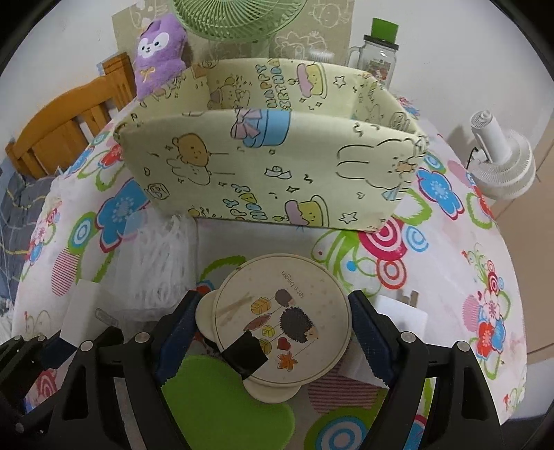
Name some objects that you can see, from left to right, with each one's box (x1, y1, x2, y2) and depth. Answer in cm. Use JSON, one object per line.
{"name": "yellow cartoon storage box", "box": [115, 58, 428, 231], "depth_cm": 10.0}
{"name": "white power adapter", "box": [339, 295, 428, 388], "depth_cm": 9.9}

